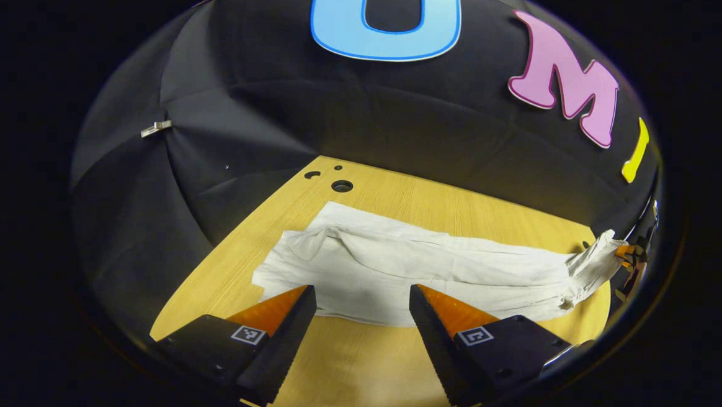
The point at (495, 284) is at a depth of 261 millimeters.
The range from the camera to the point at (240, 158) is 528 millimeters.
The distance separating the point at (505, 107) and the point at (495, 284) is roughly 370 millimeters.
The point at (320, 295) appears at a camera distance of 264 millimeters.
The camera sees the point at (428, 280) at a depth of 285 millimeters.
